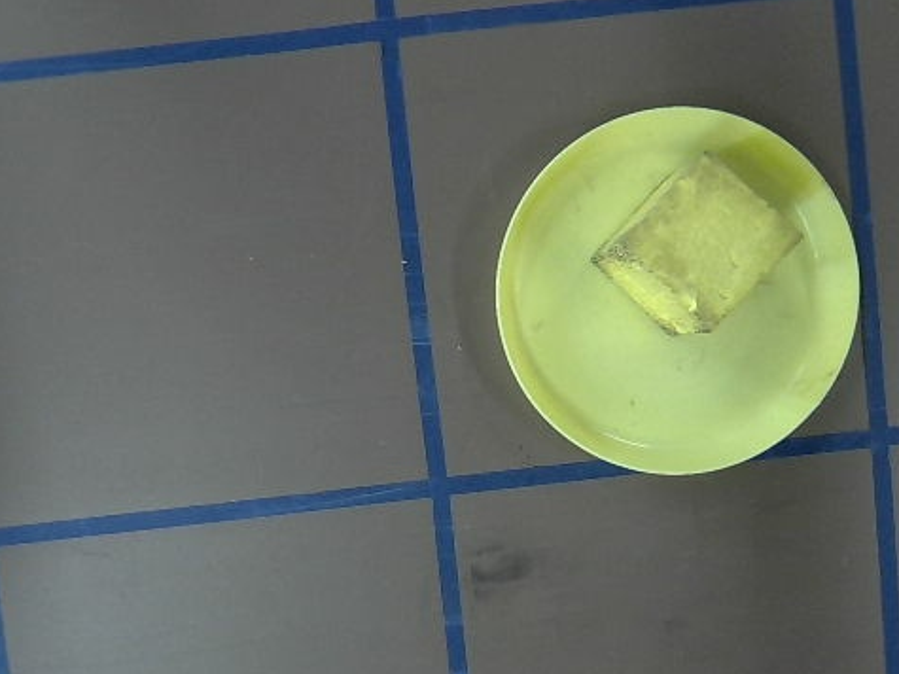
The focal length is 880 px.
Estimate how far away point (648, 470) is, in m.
0.45
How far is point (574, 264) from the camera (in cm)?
45.4
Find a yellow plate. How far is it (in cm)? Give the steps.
Position in the image: (653, 402)
Endpoints: (677, 108), (677, 472)
Span in the image = 472 − 108 = 364 px
Real span ≈ 18.4 cm
Distance = focal length × real span / span in the image = 880 × 18.4 / 364 = 44.5 cm
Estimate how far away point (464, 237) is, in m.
0.46
